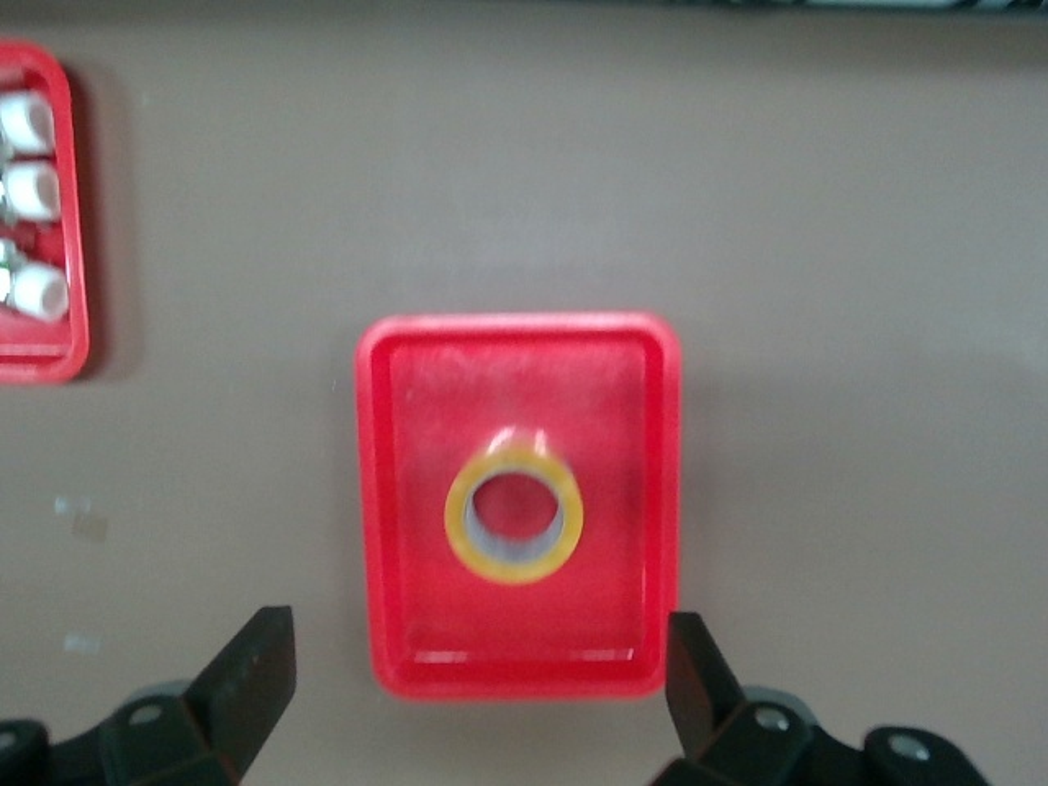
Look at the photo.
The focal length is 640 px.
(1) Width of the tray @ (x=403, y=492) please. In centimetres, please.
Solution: About 26.6 centimetres, judging by the image.
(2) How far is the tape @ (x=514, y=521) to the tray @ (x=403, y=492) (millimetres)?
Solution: About 102 millimetres apart.
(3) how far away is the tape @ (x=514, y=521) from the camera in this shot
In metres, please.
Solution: Roughly 0.561 metres.
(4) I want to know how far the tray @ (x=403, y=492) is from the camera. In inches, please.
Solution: It's 22.0 inches away.
